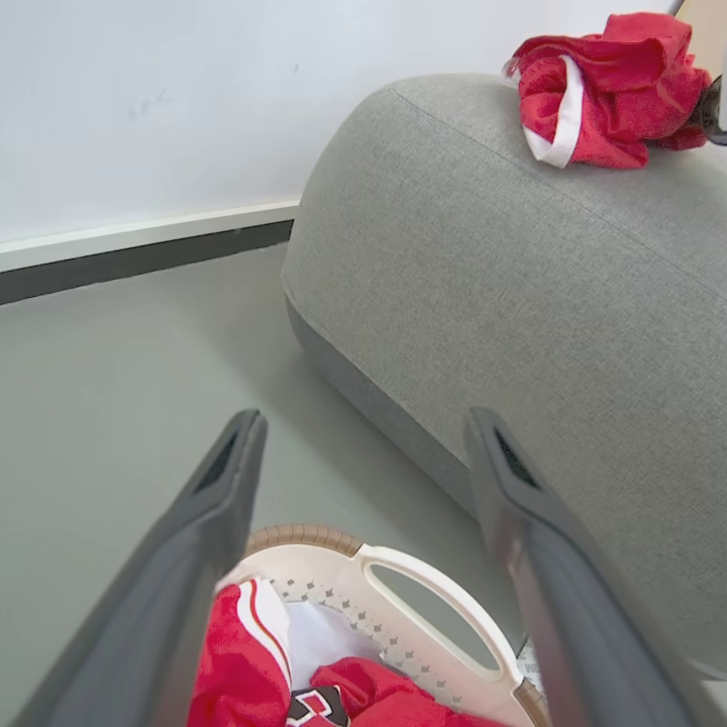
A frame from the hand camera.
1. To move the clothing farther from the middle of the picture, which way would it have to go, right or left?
right
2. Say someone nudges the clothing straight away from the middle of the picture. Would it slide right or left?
right
